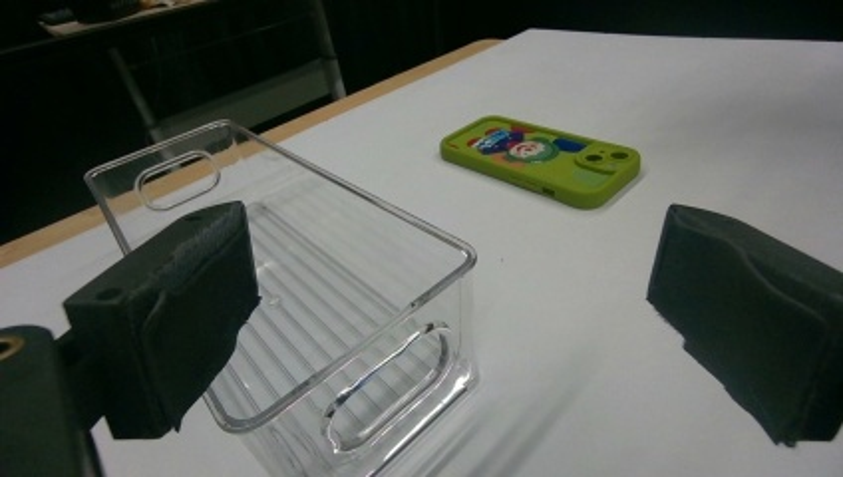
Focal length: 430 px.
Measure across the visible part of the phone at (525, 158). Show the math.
True size ≈ 15.5 cm
Opposite edges: (443, 139), (627, 183)
Apparent size = √((627 - 443)² + (183 - 139)²) = 189 px
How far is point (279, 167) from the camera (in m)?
0.275
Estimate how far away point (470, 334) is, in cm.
17.5
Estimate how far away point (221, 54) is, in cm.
172.1
